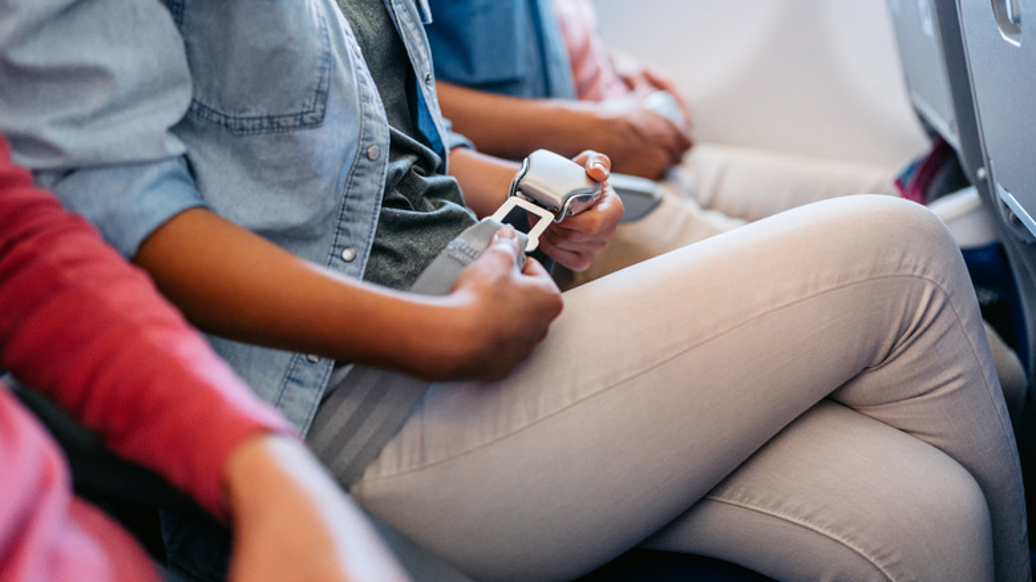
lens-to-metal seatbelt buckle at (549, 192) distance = 810 mm
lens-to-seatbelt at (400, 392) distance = 736 mm
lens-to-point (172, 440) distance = 583 mm
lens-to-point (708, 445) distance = 747 mm
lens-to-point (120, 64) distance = 666 mm
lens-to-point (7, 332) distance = 623 mm
